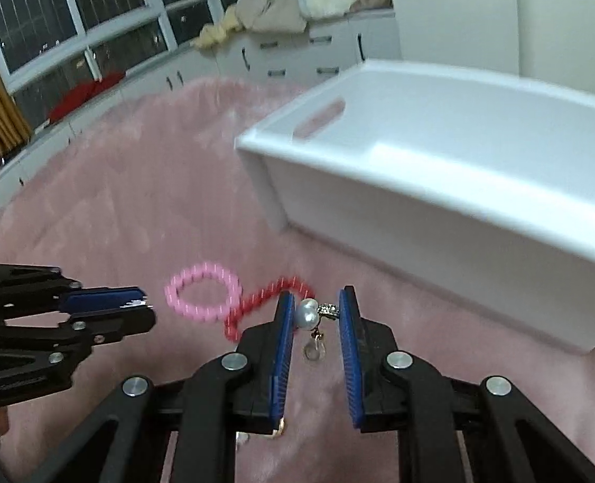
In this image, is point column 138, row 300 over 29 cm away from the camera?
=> no
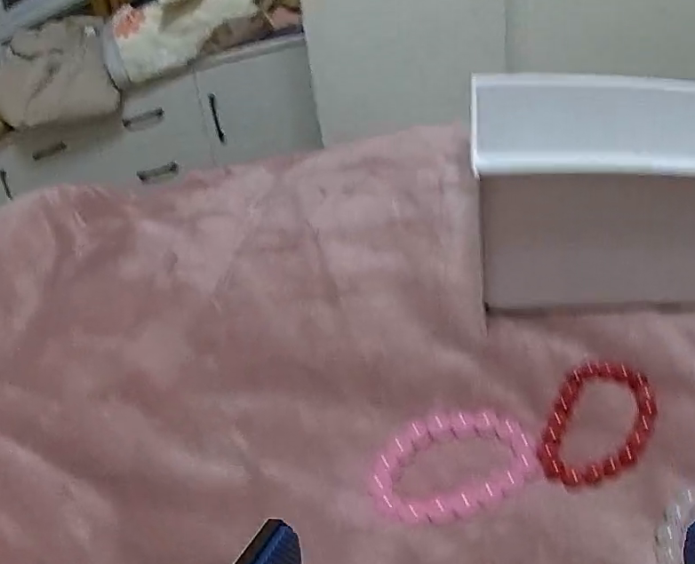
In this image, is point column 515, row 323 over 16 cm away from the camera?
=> yes
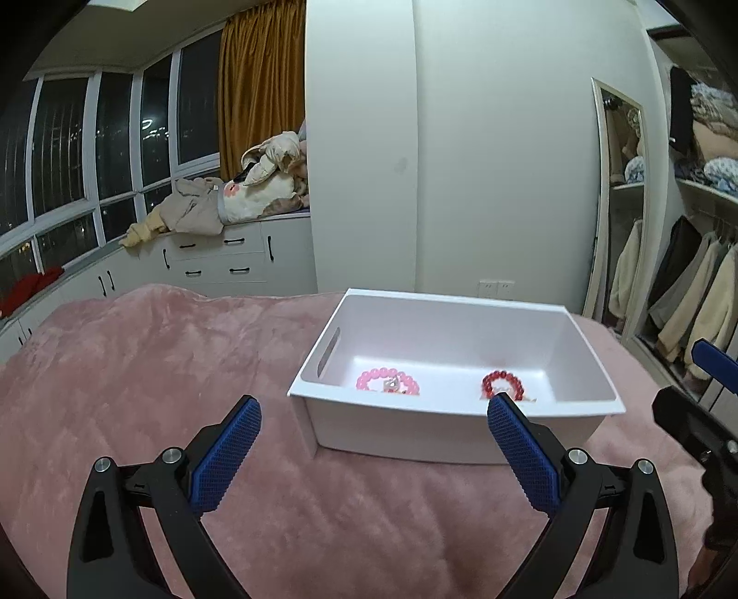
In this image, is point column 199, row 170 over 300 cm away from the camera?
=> no
